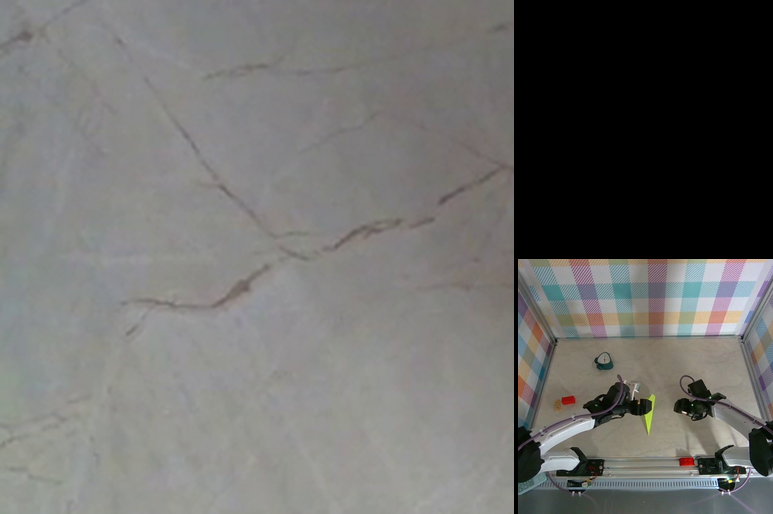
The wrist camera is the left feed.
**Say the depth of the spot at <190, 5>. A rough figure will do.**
around 15 cm

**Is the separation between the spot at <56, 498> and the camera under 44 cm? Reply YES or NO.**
YES

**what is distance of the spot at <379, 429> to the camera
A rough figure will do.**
around 14 cm

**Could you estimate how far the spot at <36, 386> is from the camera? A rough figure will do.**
around 18 cm

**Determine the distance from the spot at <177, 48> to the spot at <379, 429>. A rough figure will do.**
around 6 cm

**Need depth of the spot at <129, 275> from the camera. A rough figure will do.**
around 17 cm

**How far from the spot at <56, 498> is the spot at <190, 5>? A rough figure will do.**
around 9 cm

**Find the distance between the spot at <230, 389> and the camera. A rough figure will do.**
around 16 cm

